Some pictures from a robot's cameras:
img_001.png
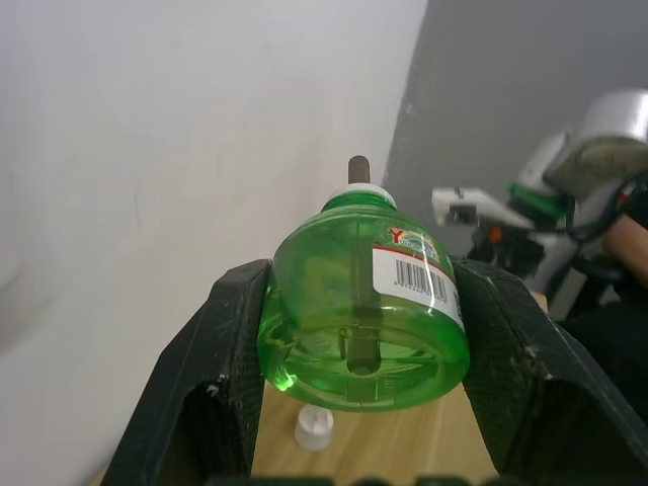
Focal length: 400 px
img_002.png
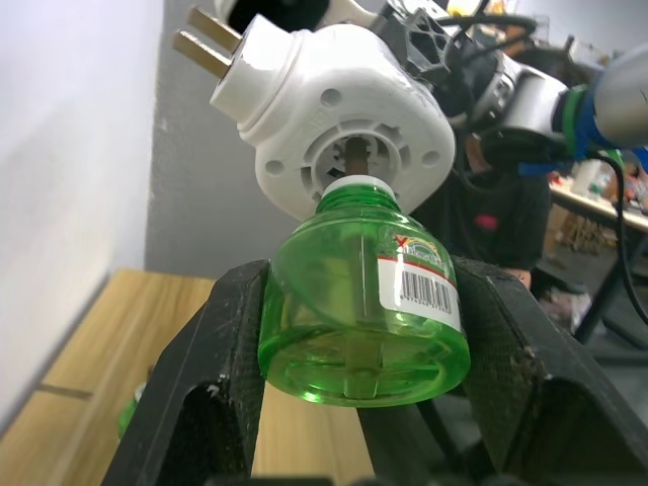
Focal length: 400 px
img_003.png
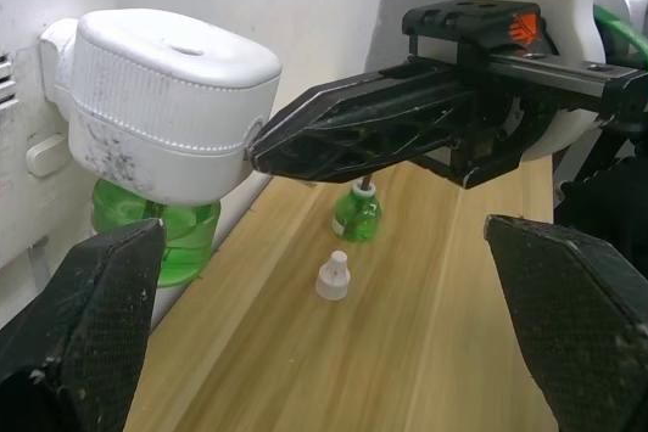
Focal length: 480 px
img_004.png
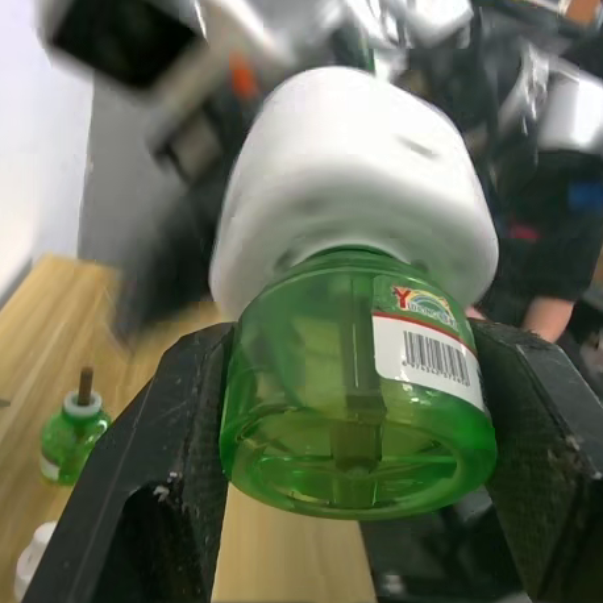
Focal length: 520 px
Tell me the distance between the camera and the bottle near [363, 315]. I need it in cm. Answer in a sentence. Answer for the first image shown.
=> The bottle near [363, 315] has a depth from the camera of 6.8 centimeters.
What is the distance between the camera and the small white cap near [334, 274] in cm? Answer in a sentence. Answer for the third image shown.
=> The depth of the small white cap near [334, 274] is 37.6 centimeters.
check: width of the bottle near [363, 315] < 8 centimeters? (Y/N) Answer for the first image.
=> Y
